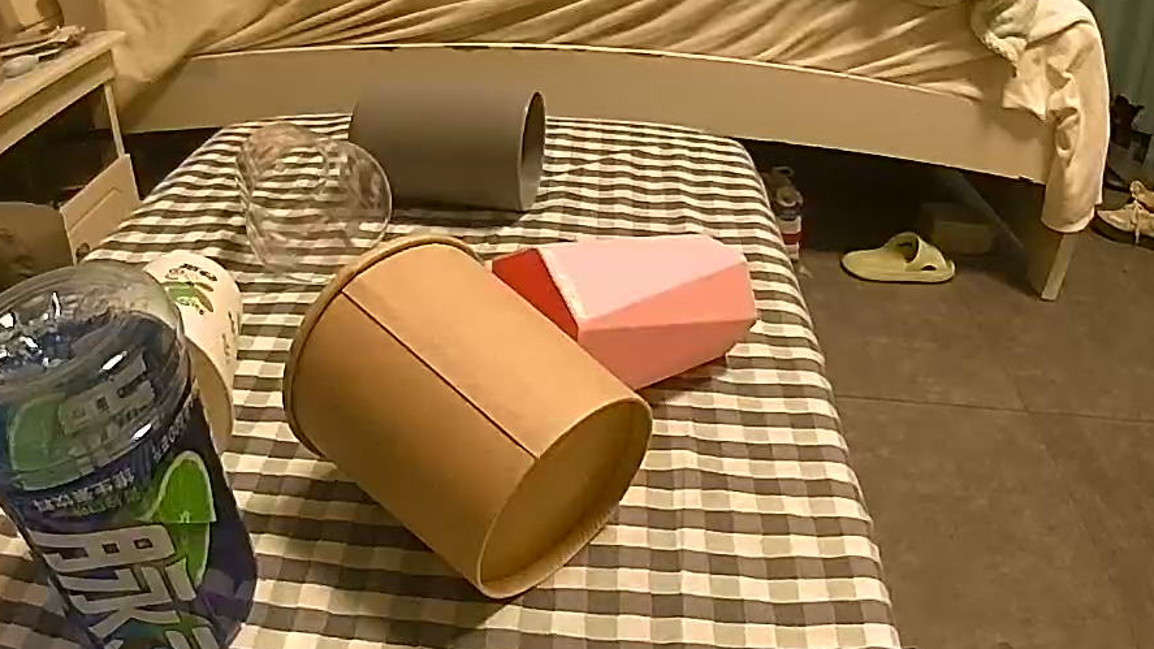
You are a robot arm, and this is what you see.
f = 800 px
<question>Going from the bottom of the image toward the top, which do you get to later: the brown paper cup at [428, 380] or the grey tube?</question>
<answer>the grey tube</answer>
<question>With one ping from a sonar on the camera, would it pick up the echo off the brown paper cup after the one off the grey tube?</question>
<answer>no</answer>
